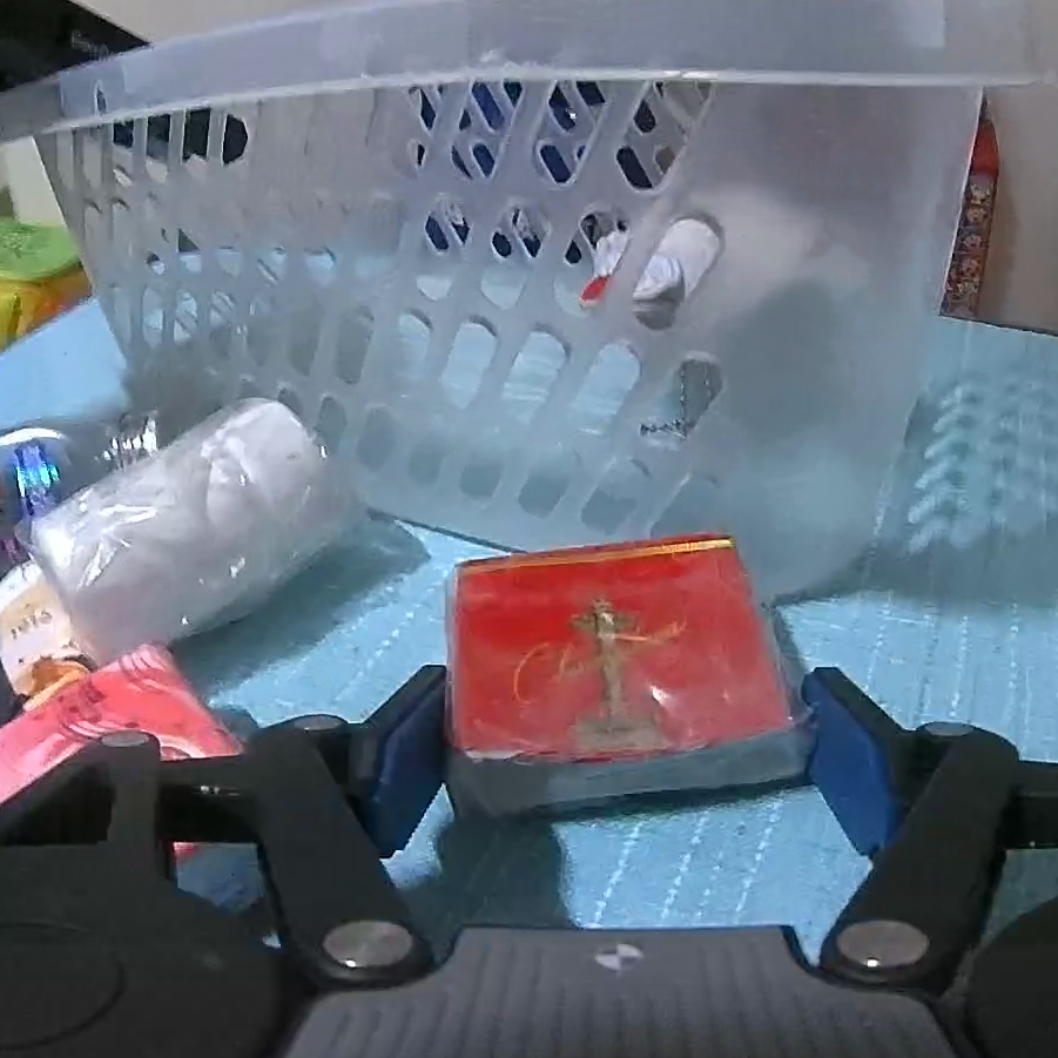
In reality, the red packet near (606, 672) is 5.0 cm wide.
